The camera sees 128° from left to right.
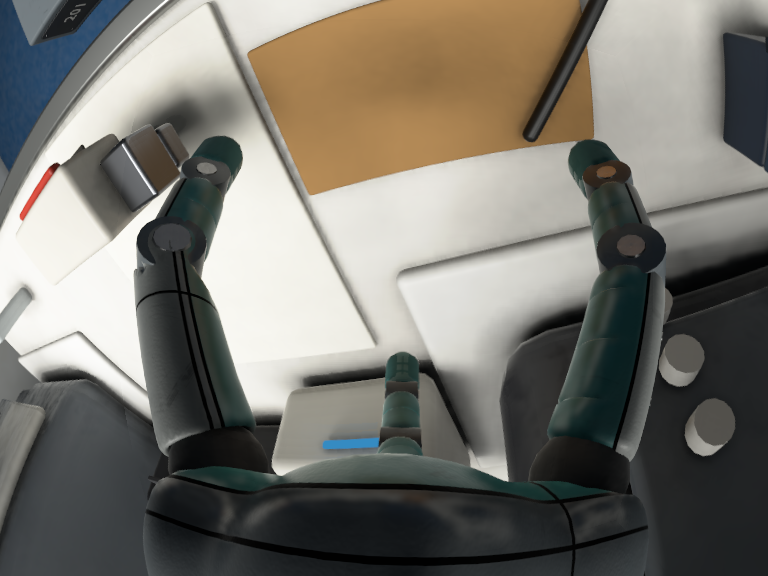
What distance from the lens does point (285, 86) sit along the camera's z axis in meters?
0.194

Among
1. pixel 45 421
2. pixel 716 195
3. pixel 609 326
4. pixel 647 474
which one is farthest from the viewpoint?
pixel 45 421

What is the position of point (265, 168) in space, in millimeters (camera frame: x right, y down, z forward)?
(-90, -91, 239)

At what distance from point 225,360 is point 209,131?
0.229 meters

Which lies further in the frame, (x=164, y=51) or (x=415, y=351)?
(x=415, y=351)

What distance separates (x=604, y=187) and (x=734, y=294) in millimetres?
312

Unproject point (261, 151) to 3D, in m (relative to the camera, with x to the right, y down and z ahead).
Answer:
(-0.091, -0.101, 0.229)

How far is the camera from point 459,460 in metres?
0.434

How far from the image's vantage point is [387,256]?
29.8 cm

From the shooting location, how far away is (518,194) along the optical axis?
24.7cm

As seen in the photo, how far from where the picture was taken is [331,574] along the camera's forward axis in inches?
0.82

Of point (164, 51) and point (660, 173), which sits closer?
point (164, 51)

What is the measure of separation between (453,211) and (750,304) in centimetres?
27.4

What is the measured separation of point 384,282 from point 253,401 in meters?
0.347

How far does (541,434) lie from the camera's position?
0.226 meters

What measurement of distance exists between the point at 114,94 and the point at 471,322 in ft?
1.273

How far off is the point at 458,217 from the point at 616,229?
0.202 metres

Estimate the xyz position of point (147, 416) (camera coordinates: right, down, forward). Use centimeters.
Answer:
(-55.3, 30.1, 63.1)

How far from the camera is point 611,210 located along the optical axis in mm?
74

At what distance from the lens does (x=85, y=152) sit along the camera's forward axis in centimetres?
13.1

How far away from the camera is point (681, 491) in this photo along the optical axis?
119mm

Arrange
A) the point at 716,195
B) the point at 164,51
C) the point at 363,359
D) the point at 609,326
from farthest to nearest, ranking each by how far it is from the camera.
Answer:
1. the point at 363,359
2. the point at 716,195
3. the point at 164,51
4. the point at 609,326

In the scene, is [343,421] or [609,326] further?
[343,421]
